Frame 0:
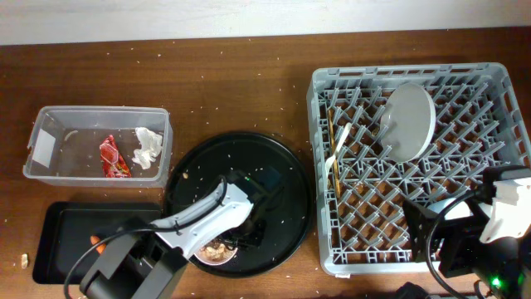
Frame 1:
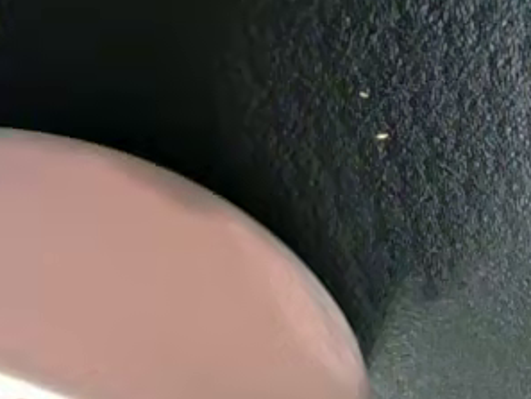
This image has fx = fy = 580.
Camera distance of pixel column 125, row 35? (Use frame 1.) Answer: 78 mm.
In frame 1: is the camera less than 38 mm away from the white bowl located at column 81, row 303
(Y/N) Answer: N.
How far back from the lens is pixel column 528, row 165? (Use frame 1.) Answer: 74 mm.
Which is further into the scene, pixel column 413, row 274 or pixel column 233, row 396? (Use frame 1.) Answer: Pixel column 413, row 274.
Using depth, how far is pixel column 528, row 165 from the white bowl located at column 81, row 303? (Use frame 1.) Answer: 57 mm.
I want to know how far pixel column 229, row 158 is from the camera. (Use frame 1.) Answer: 85 mm.
